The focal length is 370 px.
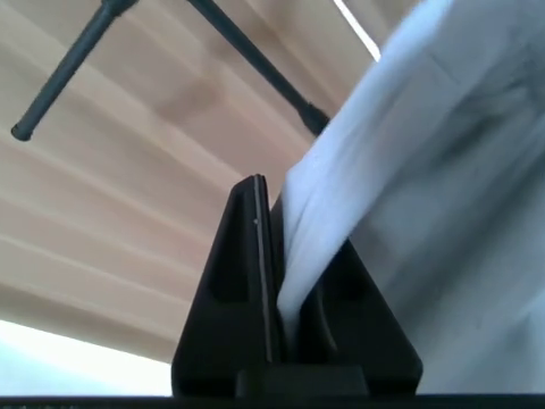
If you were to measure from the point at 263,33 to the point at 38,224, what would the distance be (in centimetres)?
68.9

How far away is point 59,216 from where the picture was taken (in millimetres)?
850

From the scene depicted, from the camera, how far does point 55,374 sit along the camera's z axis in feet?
3.777

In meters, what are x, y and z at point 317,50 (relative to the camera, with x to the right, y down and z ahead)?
(0.081, -0.287, 0.693)

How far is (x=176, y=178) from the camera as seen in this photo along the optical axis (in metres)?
0.834

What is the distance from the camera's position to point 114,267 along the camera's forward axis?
102.2 cm

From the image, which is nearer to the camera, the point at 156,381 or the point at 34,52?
the point at 34,52

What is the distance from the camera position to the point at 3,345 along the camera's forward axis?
1070 millimetres

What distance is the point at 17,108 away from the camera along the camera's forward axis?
645mm

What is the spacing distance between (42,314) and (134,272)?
0.367 meters

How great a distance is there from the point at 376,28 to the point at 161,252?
2.462 ft

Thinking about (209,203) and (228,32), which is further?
(209,203)

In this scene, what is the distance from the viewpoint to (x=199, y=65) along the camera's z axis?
0.655 m

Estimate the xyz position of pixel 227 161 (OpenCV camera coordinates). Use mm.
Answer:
(-103, -96, 823)

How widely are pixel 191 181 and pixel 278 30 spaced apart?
1.237ft

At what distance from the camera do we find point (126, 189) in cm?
82.4

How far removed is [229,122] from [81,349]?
3.359 feet

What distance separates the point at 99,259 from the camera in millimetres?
987

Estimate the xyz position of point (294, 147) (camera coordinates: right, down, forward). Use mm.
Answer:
(47, -130, 838)

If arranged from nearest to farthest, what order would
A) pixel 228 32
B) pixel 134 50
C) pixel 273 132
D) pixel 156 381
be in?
pixel 228 32
pixel 134 50
pixel 273 132
pixel 156 381

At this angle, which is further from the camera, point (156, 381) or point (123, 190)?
point (156, 381)

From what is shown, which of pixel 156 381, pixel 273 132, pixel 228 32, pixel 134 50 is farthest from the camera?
pixel 156 381

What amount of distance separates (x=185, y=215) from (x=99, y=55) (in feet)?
1.411
